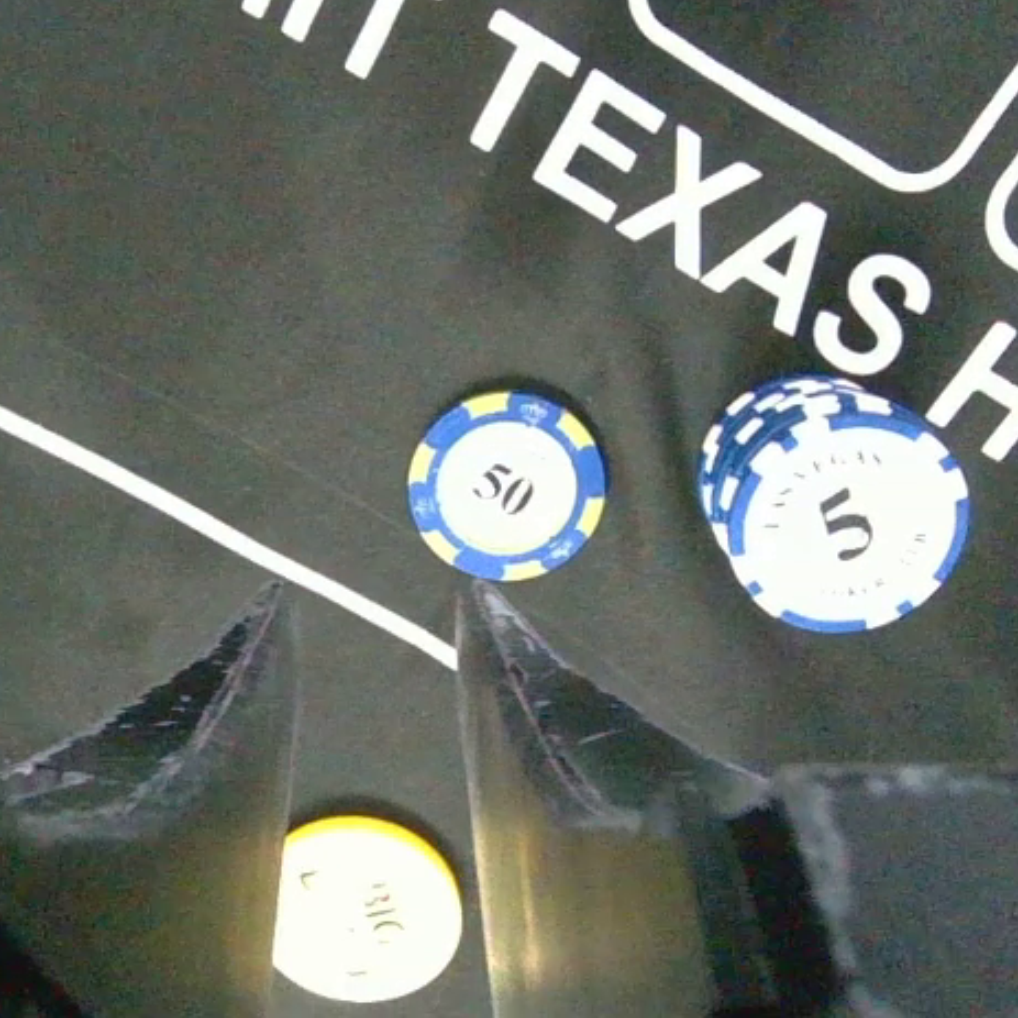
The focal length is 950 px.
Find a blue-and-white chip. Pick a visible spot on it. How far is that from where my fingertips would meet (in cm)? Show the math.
Where the fingertips would meet: pixel (375, 605), depth ≈ 14.9 cm
Blue-and-white chip: pixel (511, 489), depth ≈ 19.4 cm
Ahead = object depth - fingertip depth = 19.4 - 14.9 = 4.5 cm
Right of the fingertips ≈ 2.8 cm
Down from the fingertips ≈ -1.8 cm
Distance = √(ahead² + right² + down²) = √(4.5² + 2.8² + (-1.8)²) = 5.6 cm
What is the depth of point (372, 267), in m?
0.19
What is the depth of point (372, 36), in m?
0.17
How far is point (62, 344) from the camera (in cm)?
19.6
